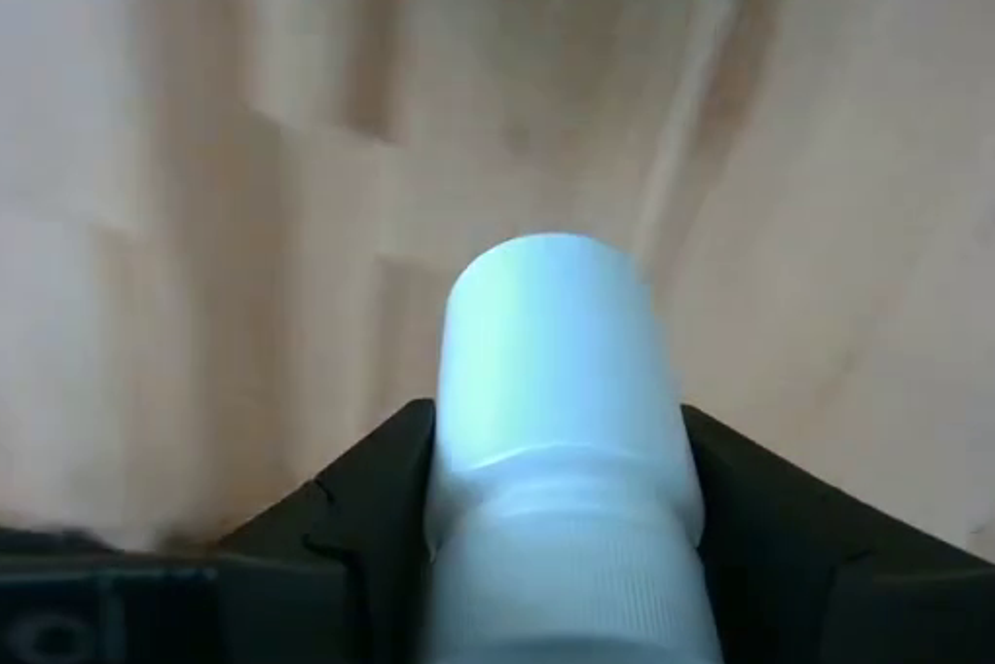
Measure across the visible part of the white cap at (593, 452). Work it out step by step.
True size ≈ 3.4 cm
Edge pixels: (435, 452), (690, 452)
Size in the image = 690 - 435 = 255 px
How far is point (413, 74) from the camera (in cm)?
18.9
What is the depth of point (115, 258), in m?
0.223
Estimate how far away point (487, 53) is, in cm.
18.6
